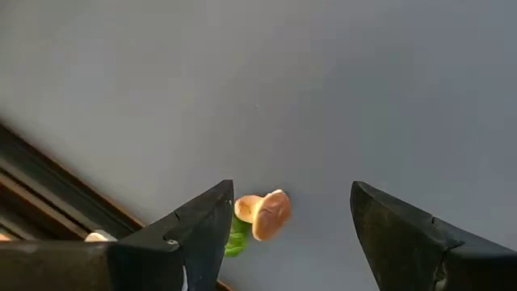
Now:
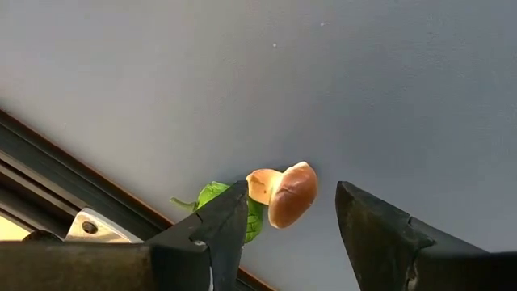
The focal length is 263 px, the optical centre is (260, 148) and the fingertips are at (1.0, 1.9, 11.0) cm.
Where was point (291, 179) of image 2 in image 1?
[270, 202]
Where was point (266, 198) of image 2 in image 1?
[251, 217]
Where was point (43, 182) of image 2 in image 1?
[59, 205]
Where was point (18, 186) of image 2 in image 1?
[29, 208]
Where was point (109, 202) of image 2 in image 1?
[118, 226]
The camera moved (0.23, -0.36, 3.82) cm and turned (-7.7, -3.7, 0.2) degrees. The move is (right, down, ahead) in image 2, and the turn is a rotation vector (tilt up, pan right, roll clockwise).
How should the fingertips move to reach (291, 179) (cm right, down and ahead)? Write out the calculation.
Same point in image 1: (270, 202)
Lens distortion: small
Without the rotation = (270, 202) rotated by (7.7, 3.7, -0.2) degrees = (287, 166)
Parallax in y = 166 - 179 = -13 px
Pixels from centre = 166 - 148 = 18 px
Depth = (focal length * move down - pixels from centre * move ahead) / parallax = (263 * (-0.36) - 18 * 3.82) / (-13) = (-94.68 - 68.76) / (-13) = -163.44 / (-13) = 12.6 cm
Right of the camera = (x - centre x) * depth / focal length = (291 - 260) * 12.6 / 263 = 1.5 cm
Down from the camera = (y - centre y) * depth / focal length = (179 - 148) * 12.6 / 263 = 1.5 cm
From the fingertips = (right, down, depth) - fingertips = (1.5, 1.5, 12.6) - (1.0, 1.9, 11.0) = (0.5, -0.4, 1.6) cm
Would closing now pinch that exact spot? no
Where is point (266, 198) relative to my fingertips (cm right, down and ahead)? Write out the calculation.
Same point in image 1: (251, 217)
Lens distortion: small
Without the rotation = (251, 217) rotated by (7.7, 3.7, -0.2) degrees = (268, 180)
Parallax in y = 180 - 198 = -18 px
Pixels from centre = 180 - 148 = 32 px
Depth = (focal length * move down - pixels from centre * move ahead) / parallax = (263 * (-0.36) - 32 * 3.82) / (-18) = (-94.68 - 122.24) / (-18) = -216.92 / (-18) = 12.1 cm
Right of the camera = (x - centre x) * depth / focal length = (266 - 260) * 12.1 / 263 = 0.3 cm
Down from the camera = (y - centre y) * depth / focal length = (198 - 148) * 12.1 / 263 = 2.3 cm
From the fingertips = (right, down, depth) - fingertips = (0.3, 2.3, 12.1) - (1.0, 1.9, 11.0) = (-0.7, 0.4, 1.1) cm
Would closing now pinch that exact spot? maybe
